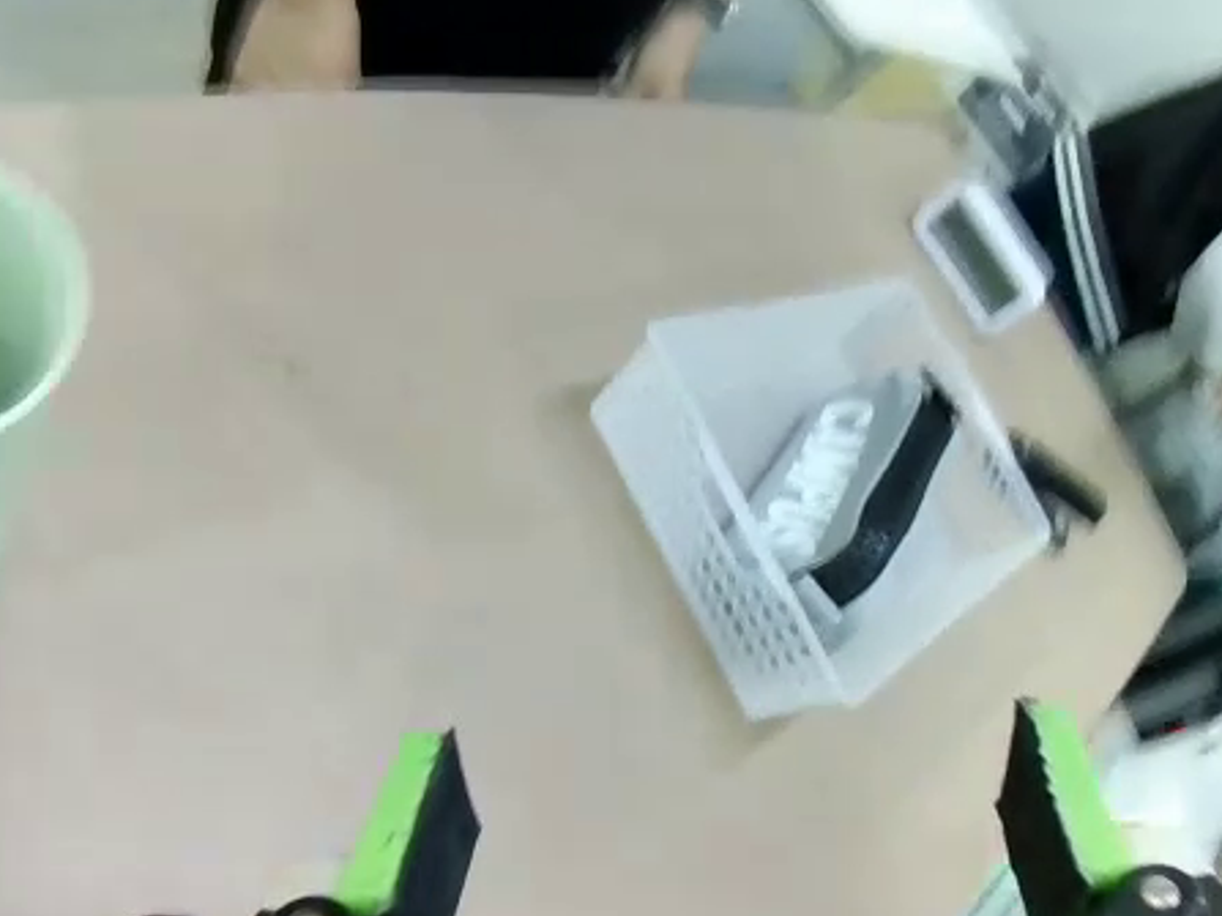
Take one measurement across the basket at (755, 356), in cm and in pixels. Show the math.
Actual span ≈ 21.8 cm
Edges: (734, 308), (916, 651)
Span in pixels = sqrt((916 - 734)^2 + (651 - 308)^2) = 388 px
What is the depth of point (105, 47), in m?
1.367
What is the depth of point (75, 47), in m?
1.326
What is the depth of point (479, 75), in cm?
70.3
